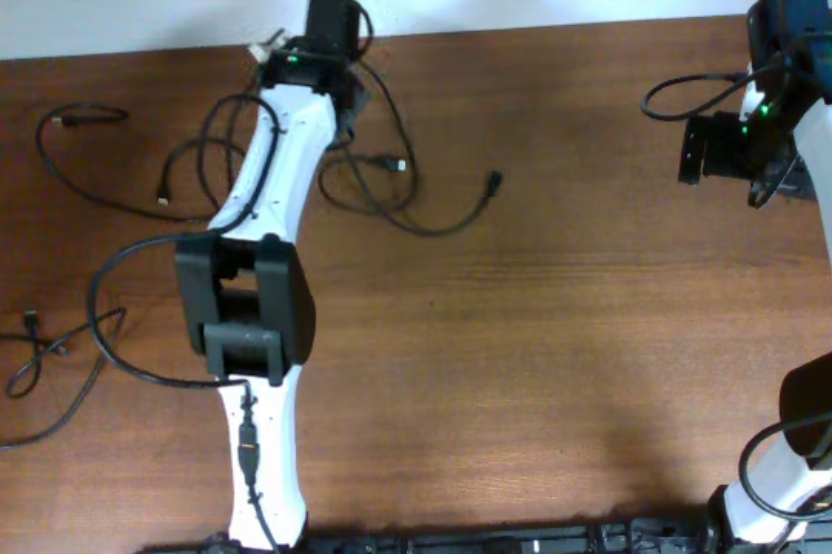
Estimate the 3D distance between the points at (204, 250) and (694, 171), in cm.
47.0
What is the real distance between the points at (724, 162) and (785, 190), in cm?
6.4
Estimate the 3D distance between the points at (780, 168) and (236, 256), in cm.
49.3
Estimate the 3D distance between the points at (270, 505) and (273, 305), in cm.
21.6
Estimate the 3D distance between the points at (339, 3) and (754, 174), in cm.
44.5
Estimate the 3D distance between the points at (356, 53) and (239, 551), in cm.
52.1
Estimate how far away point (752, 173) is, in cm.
67.1
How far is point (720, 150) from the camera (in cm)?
68.1
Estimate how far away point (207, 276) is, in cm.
55.3
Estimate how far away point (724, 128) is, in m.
0.685
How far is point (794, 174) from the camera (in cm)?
67.0
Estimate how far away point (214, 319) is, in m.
0.574
